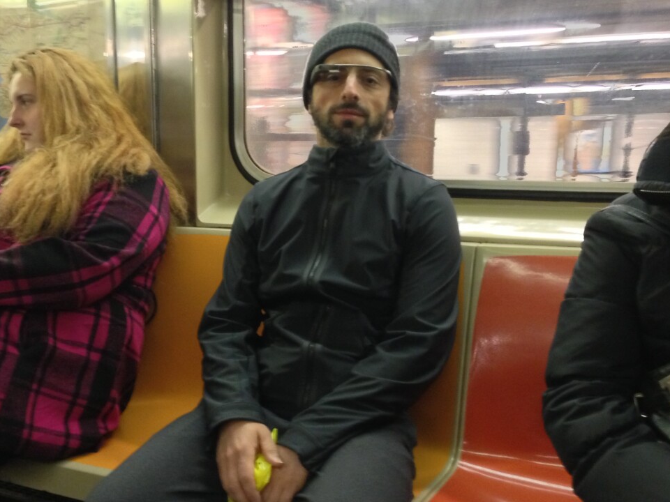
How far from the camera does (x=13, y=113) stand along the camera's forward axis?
7.17 ft

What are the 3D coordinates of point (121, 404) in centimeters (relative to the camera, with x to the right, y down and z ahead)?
(-77, 56, 217)

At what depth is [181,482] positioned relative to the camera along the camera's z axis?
1472 mm

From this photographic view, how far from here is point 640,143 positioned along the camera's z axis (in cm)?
214

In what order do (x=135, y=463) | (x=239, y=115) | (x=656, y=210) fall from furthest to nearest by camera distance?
(x=239, y=115)
(x=135, y=463)
(x=656, y=210)

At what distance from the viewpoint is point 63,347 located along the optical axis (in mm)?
1836

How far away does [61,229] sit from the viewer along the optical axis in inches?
74.9

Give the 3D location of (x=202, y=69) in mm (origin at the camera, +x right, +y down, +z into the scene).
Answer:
(-572, -786, 2596)

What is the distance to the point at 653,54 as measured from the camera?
2086mm

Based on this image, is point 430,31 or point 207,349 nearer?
point 207,349

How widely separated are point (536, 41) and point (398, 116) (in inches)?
22.4

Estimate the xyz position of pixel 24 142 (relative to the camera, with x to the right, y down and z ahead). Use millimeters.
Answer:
(-1207, -422, 2321)

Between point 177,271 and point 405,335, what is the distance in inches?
43.0

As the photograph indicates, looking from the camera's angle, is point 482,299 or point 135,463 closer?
point 135,463

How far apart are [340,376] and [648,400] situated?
0.72 metres

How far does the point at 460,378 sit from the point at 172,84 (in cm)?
172

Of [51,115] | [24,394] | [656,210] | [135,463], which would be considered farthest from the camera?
[51,115]

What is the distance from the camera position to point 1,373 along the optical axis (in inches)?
68.9

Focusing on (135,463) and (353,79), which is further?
(353,79)

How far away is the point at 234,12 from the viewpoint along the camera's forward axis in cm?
265

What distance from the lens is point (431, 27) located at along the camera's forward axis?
2329mm

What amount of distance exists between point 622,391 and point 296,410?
0.80 metres

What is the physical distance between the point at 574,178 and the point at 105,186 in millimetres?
1647
